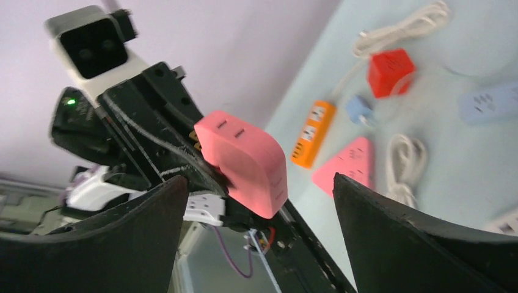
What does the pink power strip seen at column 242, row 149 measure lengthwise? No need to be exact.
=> It measures roughly 7 cm.
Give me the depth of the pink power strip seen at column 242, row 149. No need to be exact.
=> Estimated at 13 cm.
